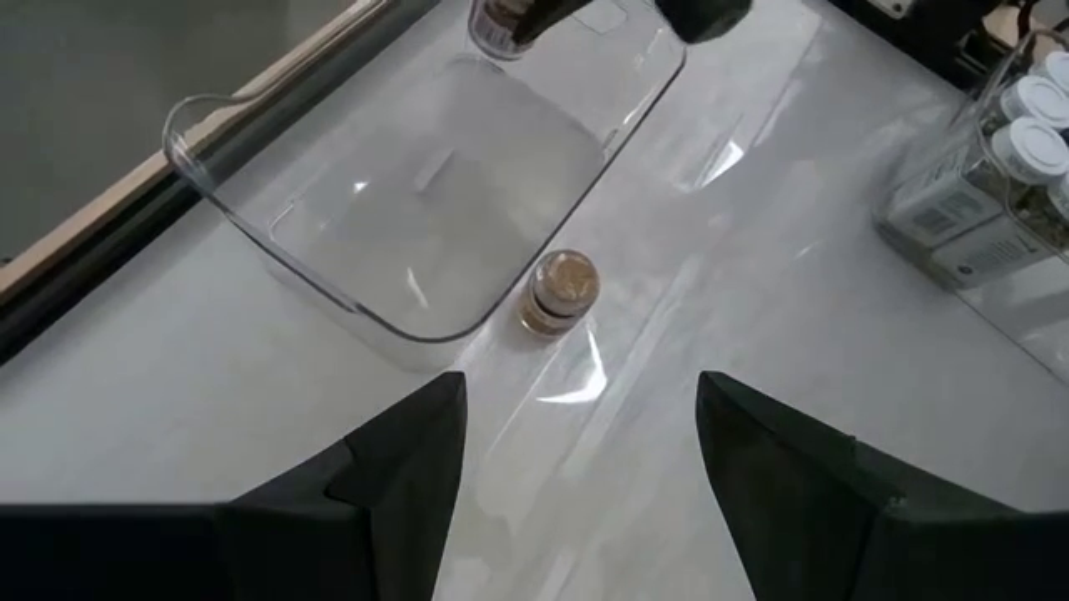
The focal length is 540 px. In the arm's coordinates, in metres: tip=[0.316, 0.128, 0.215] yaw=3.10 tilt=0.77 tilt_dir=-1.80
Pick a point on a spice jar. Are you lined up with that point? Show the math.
Spice jar: at (562, 289)
Where the gripper would land if it went straight down: (488, 487)
Error right in the picture: about 0.032 m
Error up in the picture: about 0.101 m
Picture right, in the arm's axes = (cos(yaw), sin(yaw)) = (cos(3.10), sin(3.10)) = (-0.999, 0.042)
Picture up, in the arm's axes = (-sin(yaw), cos(yaw)) = (-0.042, -0.999)
Move = error right * picture right + error up * picture up = 0.032 * (-0.999, 0.042) + 0.101 * (-0.042, -0.999) = (-0.036, -0.100) m
New position = tip + move = (0.316, 0.128) + (-0.036, -0.100) = (0.280, 0.028) m
Length of the move = sqrt((-0.036)^2 + (-0.100)^2) = 0.106 m
Lined up (within 0.02 m)? 0.106 >= 0.02, so no
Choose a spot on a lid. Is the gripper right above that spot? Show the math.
Lid: at (1029, 149)
Where the gripper would land if it went straight down: (488, 487)
Error right in the picture: about 0.334 m
Error up in the picture: about 0.205 m
Picture right, in the arm's axes = (cos(yaw), sin(yaw)) = (cos(3.10), sin(3.10)) = (-0.999, 0.042)
Picture up, in the arm's axes = (-sin(yaw), cos(yaw)) = (-0.042, -0.999)
Move = error right * picture right + error up * picture up = 0.334 * (-0.999, 0.042) + 0.205 * (-0.042, -0.999) = (-0.342, -0.191) m
New position = tip + move = (0.316, 0.128) + (-0.342, -0.191) = (-0.026, -0.063) m
Length of the move = sqrt((-0.342)^2 + (-0.191)^2) = 0.392 m
Lined up (within 0.02 m)? 0.392 >= 0.02, so no
